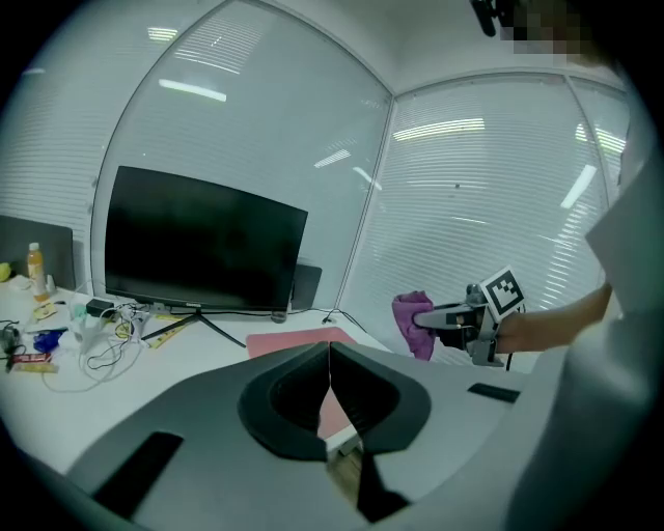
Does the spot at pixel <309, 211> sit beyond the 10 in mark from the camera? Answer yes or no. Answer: Yes
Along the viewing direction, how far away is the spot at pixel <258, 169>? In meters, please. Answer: 0.547 m
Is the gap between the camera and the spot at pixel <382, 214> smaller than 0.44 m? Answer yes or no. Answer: No
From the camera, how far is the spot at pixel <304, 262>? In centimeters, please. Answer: 80.0 cm
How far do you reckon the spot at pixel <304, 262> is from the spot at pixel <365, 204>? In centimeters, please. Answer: 52.7 cm
